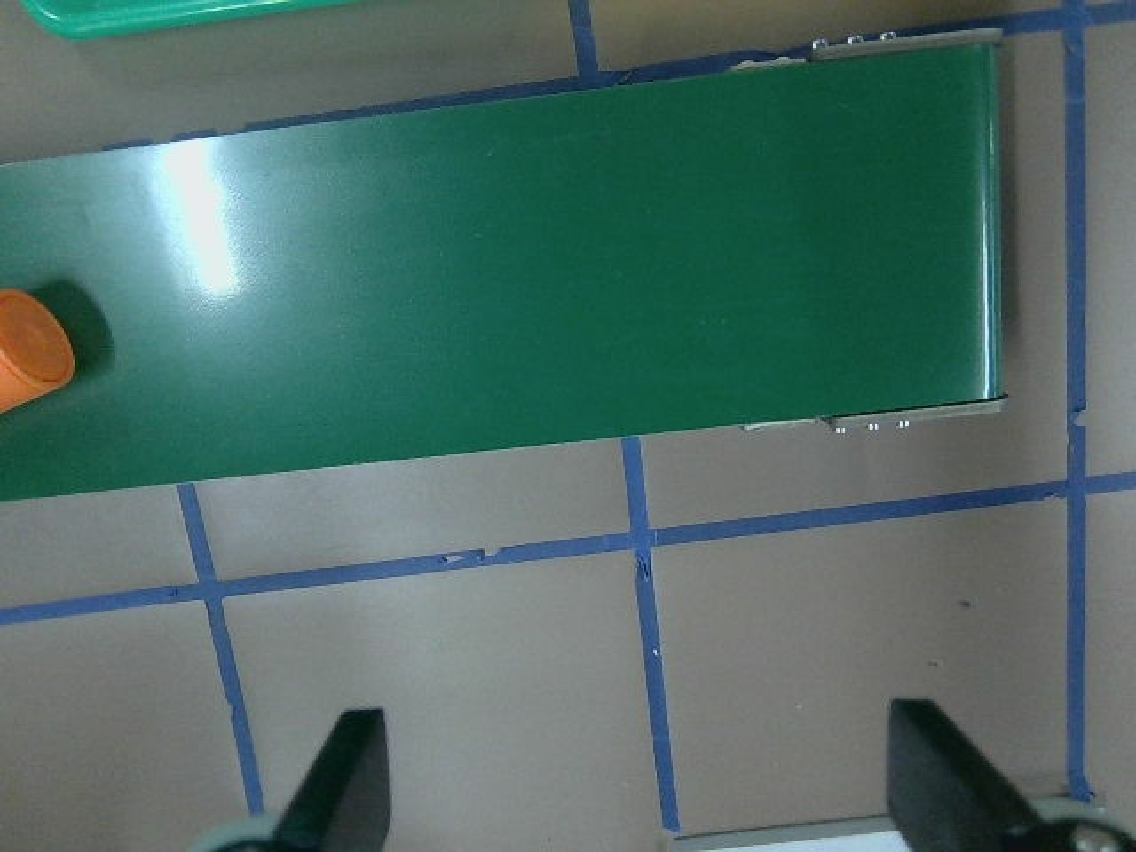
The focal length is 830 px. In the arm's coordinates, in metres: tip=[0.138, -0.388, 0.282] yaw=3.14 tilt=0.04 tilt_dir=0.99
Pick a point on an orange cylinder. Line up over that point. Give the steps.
Orange cylinder: pixel (38, 359)
Going straight down, the gripper lands at: (605, 456)
Gap right in the image ≈ -0.244 m
Gap up in the image ≈ 0.064 m
Image right, in the arm's axes = (cos(yaw), sin(yaw)) = (cos(3.14), sin(3.14)) = (-1.000, 0.002)
Image up, in the arm's axes = (-sin(yaw), cos(yaw)) = (-0.002, -1.000)
Move = gap right × image right + gap up × image up = -0.244 × (-1.000, 0.002) + 0.064 × (-0.002, -1.000) = (0.244, -0.064) m
Target = tip + move = (0.138, -0.388) + (0.244, -0.064) = (0.382, -0.452) m
Distance to move = √(0.244² + (-0.064)²) = 0.252 m
Lined up to begin with (within 0.02 m)? 0.252 ≥ 0.02, so no
